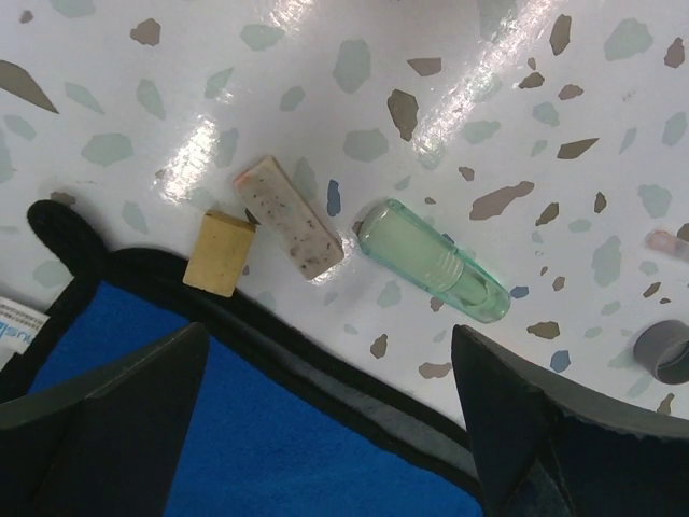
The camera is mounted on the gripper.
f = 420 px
What's the approach-axis offset to the small pale-yellow eraser seen at column 221, row 250 from the fingertips? Answer in a sentence.
In the gripper's forward direction, the gap from the tips to the small pale-yellow eraser seen at column 221, row 250 measures 0.042 m.
What's the approach-axis offset to the small white eraser seen at column 266, row 191 from the fingertips? Answer in a sentence.
In the gripper's forward direction, the gap from the tips to the small white eraser seen at column 266, row 191 measures 0.054 m.
How far left/right must the TCP travel to sit in line with the small white eraser seen at column 266, row 191? Answer in a sentence.
The left/right displacement of the small white eraser seen at column 266, row 191 relative to the tool tip is 0.026 m to the left.
How much lateral travel brings the tool tip in line with the small pale-yellow eraser seen at column 221, row 250? Answer in a sentence.
Centering the tool tip on the small pale-yellow eraser seen at column 221, row 250 calls for a sideways translation of 0.047 m to the left.
